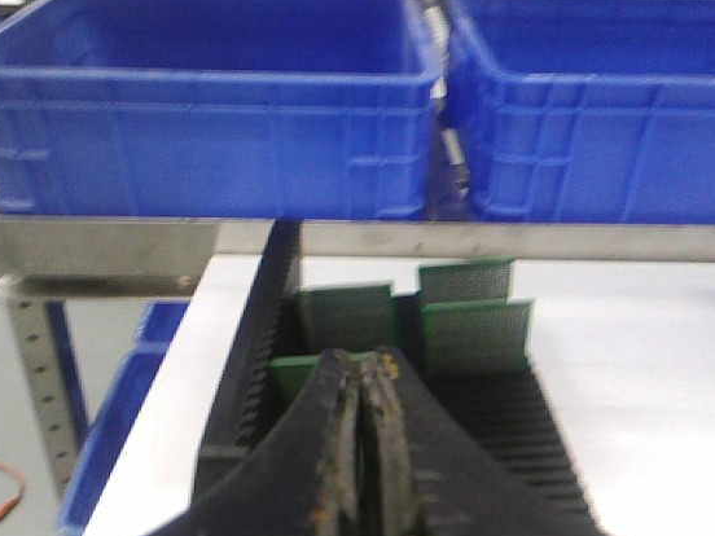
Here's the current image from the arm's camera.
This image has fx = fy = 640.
| depth to the point at x=505, y=420 | 364 mm |
| the point at x=422, y=361 distance from the point at x=507, y=145 | 236 mm |
| measured depth of the point at x=507, y=145 | 557 mm |
| sensor-to-point at x=663, y=146 distance | 554 mm |
